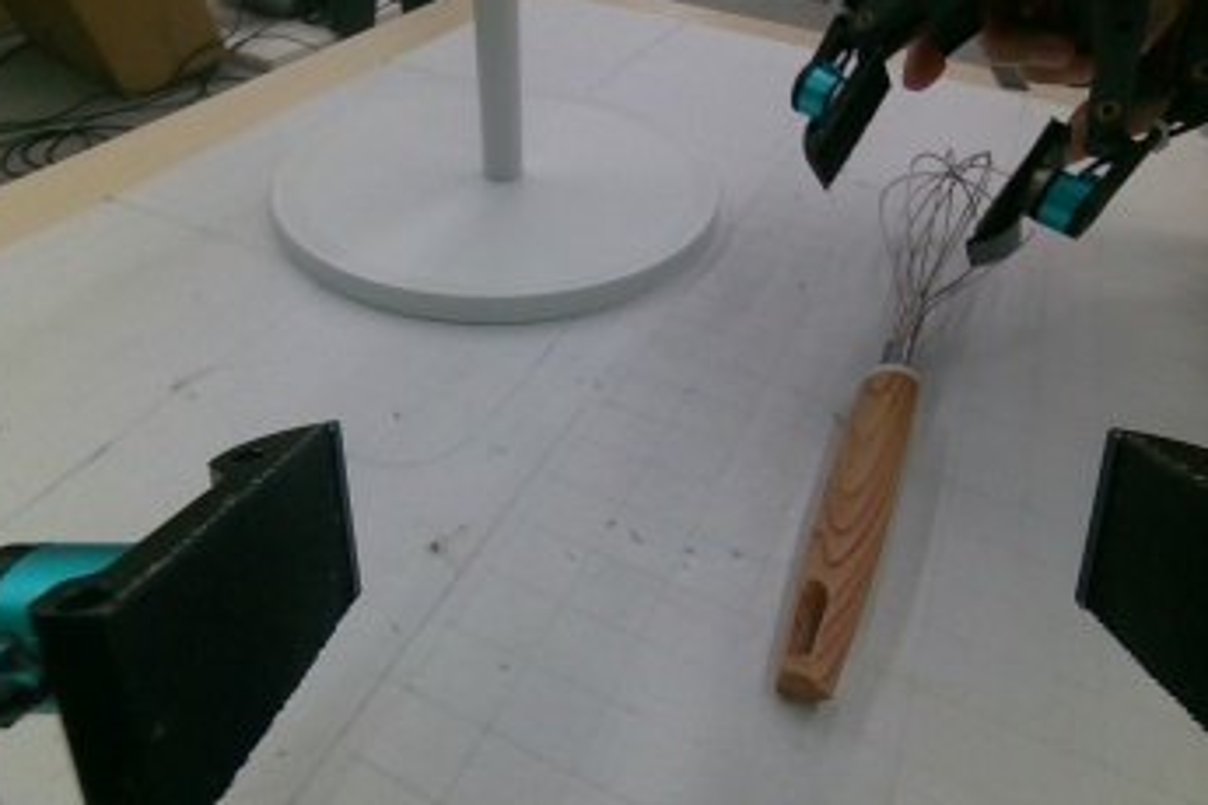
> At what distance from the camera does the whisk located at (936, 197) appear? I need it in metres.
The camera is 0.407 metres from the whisk located at (936, 197).
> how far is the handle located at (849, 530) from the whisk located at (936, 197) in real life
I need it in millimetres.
About 263 millimetres.
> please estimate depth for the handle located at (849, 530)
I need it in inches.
8.5 inches or so.
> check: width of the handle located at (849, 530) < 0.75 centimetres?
No.
